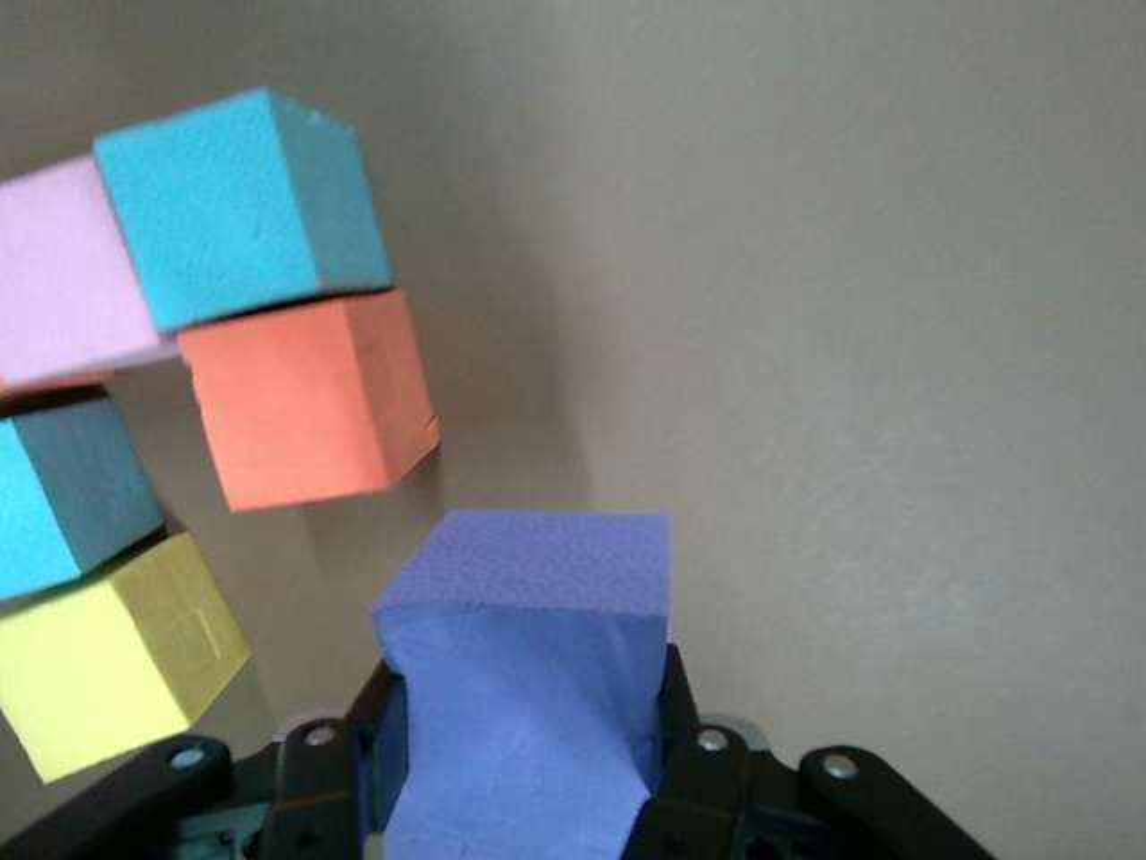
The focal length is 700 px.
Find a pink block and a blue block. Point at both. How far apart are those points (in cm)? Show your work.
Pink block: at (70, 267), depth ~ 21.5 cm
Blue block: at (240, 205), depth ~ 20.6 cm
Gap in the image plane ~ 6.1 cm
Depth gap = 21.5 - 20.6 = 0.9 cm
Distance = sqrt(gap in the image plane**2 + depth gap**2) = sqrt(6.1**2 + 0.9**2) = 6.2 cm
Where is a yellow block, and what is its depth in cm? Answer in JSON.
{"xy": [117, 654], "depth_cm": 24.8}
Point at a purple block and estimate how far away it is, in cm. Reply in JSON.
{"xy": [521, 690], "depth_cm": 13.5}
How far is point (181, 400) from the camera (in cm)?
28.8
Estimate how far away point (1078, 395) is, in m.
0.251
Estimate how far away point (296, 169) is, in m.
0.208
